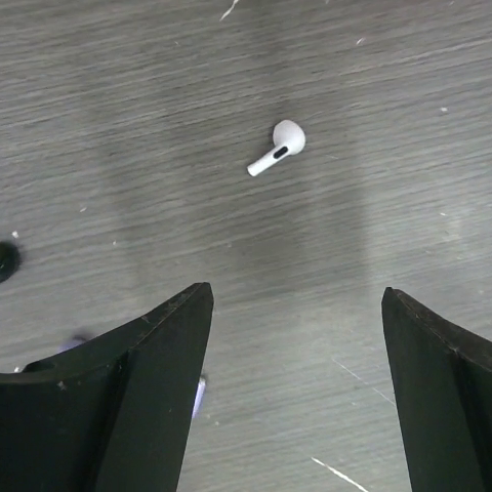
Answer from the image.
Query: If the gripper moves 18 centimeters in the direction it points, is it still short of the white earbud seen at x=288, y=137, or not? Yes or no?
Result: No.
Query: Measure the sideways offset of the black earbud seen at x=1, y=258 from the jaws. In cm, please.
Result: Left 14.5 centimeters.
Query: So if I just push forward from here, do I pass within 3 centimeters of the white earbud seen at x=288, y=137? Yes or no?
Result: Yes.
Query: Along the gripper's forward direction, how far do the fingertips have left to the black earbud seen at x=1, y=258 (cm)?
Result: 3.7 centimeters.
